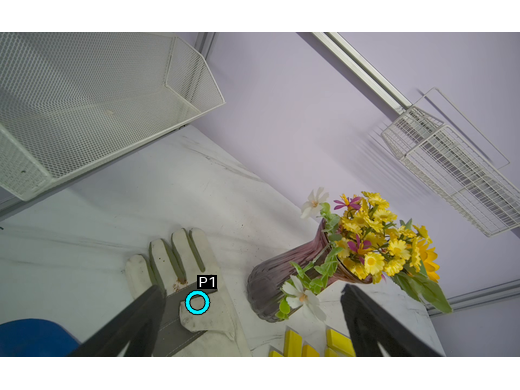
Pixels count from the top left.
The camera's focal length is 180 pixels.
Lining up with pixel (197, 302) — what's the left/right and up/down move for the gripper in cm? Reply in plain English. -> Shift 10 cm left and 20 cm down.
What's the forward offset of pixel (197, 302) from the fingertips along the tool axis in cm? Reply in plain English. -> 13 cm forward.
